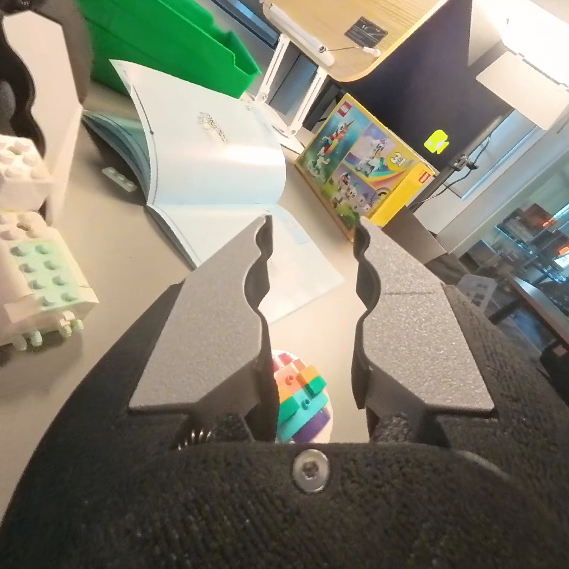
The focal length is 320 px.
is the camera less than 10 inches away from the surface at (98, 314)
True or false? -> True
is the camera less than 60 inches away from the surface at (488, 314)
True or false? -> False
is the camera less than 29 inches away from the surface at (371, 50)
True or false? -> True
